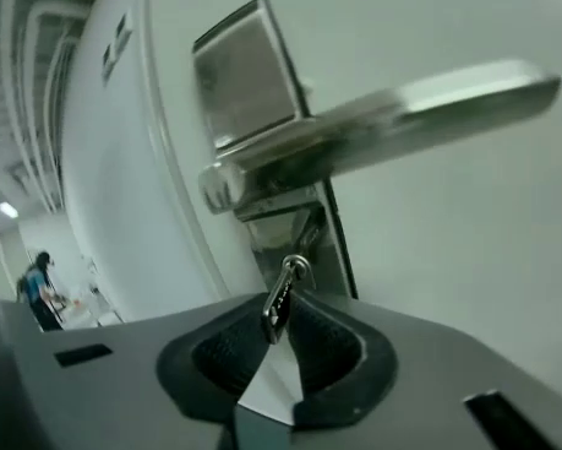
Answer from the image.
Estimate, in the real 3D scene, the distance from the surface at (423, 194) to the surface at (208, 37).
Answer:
I'd say 8.2 in.
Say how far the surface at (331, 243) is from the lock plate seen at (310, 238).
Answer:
Somewhere around 0.6 in.
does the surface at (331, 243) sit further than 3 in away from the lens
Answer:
yep
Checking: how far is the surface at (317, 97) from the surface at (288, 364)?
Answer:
Looks like 11.7 in.
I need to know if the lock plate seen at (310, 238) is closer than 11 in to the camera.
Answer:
yep
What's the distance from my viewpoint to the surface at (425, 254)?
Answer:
Its depth is about 4.5 in.
